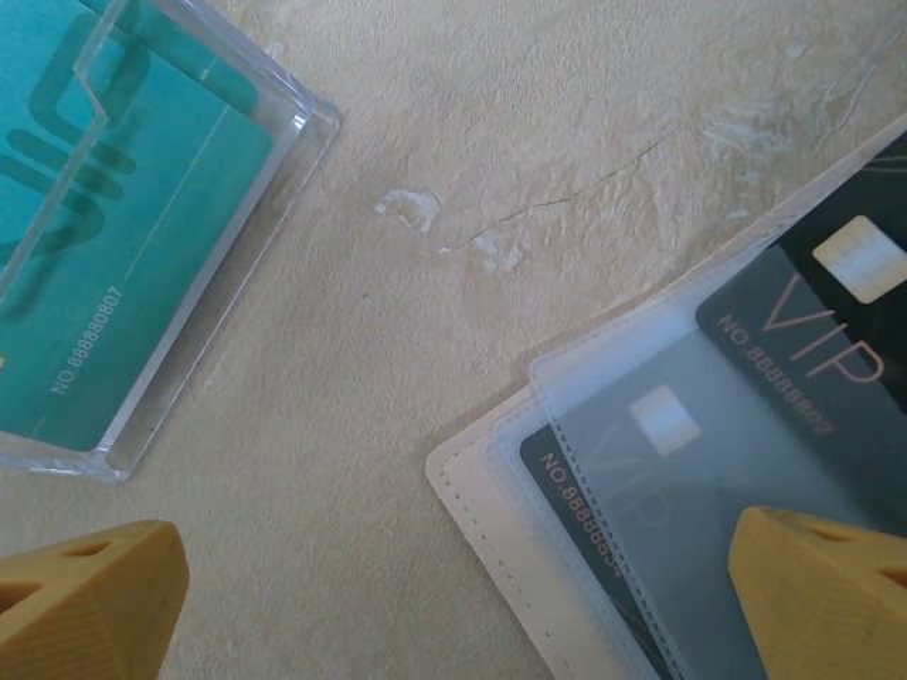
For a loop over y counting up from 0 in top-left-origin pixel coordinates, which is reached first, the teal plastic card at pixel (89,308) or the black VIP credit card at pixel (540,452)?
Answer: The teal plastic card.
If the teal plastic card at pixel (89,308) were pushed directly toward the centre of the photo, which way would it move in the image, left or right?
Answer: Right.
Trimming the picture from its left side, which would disappear sooner: the teal plastic card at pixel (89,308) or the black VIP credit card at pixel (540,452)?
Answer: The teal plastic card.
